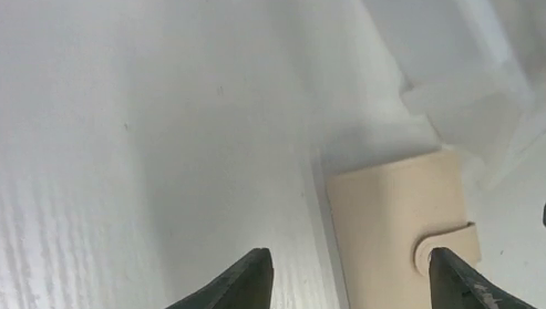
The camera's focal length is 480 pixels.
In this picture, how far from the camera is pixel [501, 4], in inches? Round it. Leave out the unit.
11
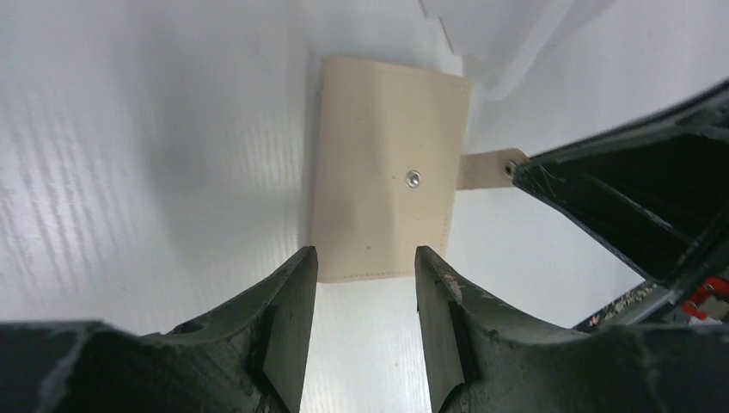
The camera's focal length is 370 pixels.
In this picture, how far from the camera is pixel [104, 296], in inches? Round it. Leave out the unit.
6
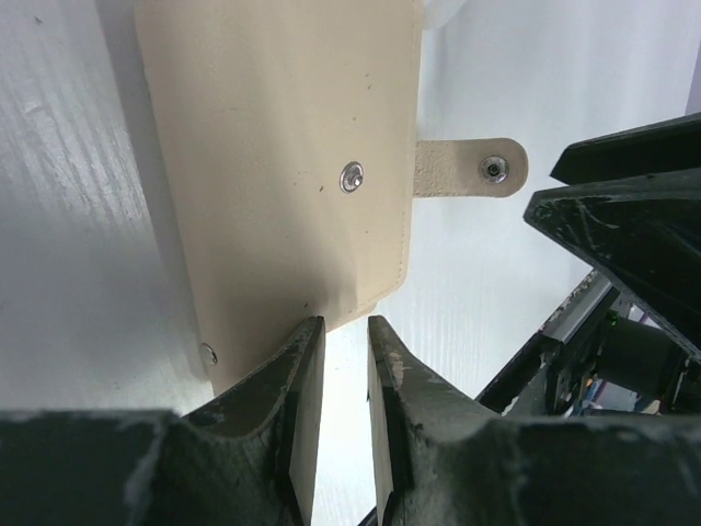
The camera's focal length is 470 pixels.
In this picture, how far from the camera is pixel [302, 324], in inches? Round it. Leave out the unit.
5
